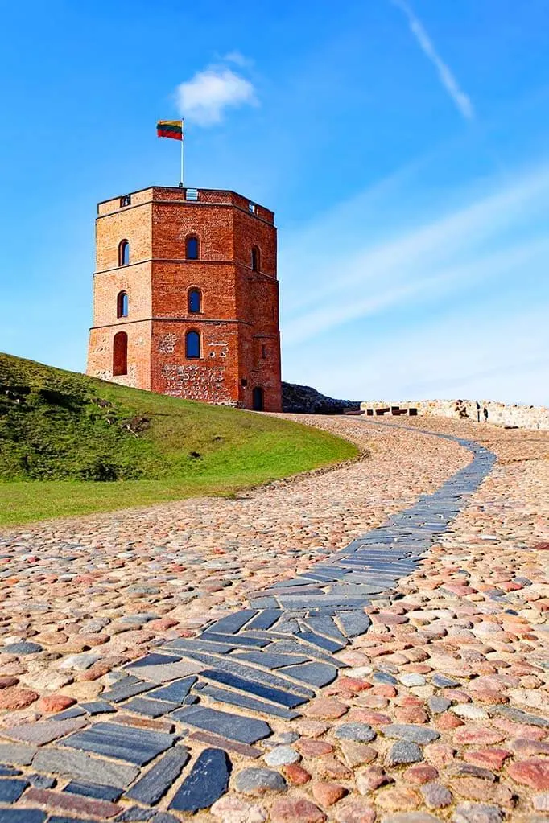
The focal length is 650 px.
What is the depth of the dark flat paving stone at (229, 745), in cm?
244.9
